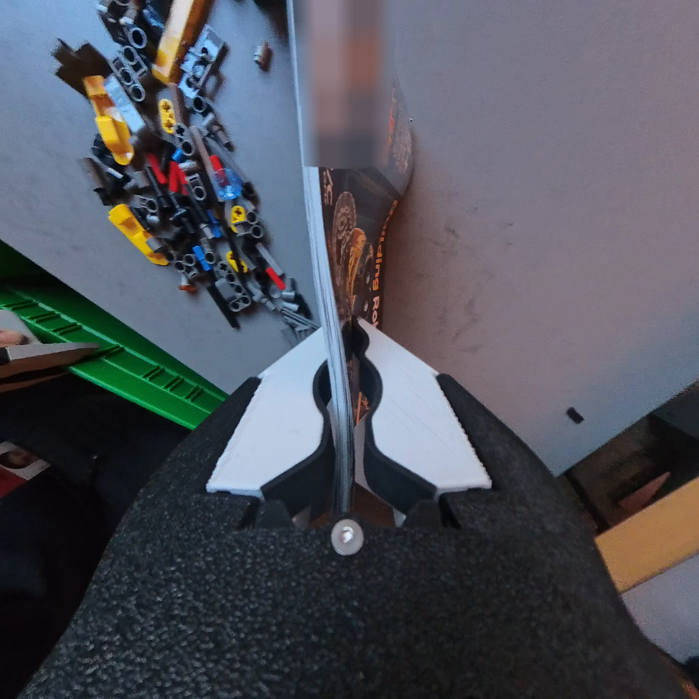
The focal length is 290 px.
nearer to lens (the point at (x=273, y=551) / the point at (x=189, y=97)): the point at (x=273, y=551)
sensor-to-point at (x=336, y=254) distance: 10.0 cm
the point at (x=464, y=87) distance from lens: 15.8 cm
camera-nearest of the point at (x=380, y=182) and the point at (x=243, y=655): the point at (x=243, y=655)
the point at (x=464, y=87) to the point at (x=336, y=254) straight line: 14.0 cm
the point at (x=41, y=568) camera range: 29.7 cm
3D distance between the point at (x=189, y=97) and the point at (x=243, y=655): 22.9 cm
